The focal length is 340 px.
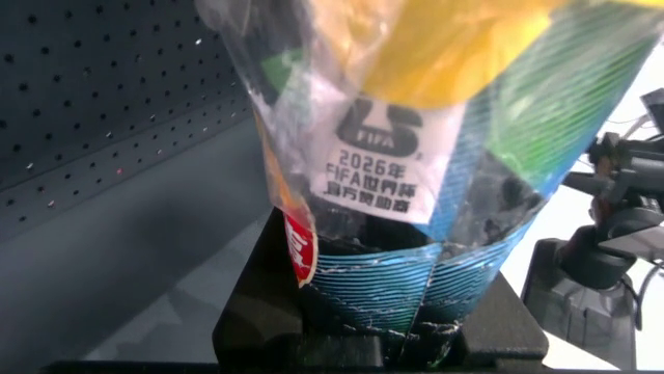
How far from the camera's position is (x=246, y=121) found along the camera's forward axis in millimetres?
499

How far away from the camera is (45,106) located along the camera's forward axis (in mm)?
285
